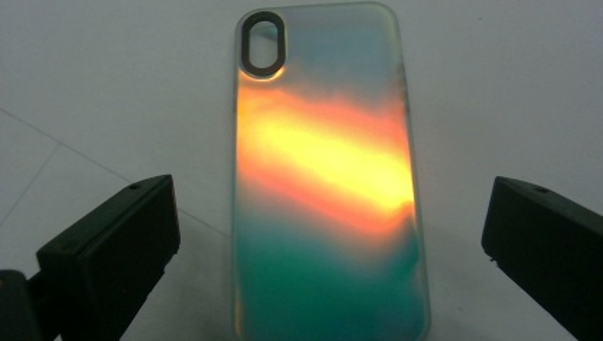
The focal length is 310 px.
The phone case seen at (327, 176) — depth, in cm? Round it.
13 centimetres
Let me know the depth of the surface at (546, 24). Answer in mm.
149 millimetres
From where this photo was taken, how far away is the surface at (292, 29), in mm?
150 millimetres
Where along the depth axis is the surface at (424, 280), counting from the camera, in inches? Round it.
5 inches
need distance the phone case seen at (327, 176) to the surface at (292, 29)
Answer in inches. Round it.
3 inches
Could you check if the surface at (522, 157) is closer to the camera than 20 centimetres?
Yes
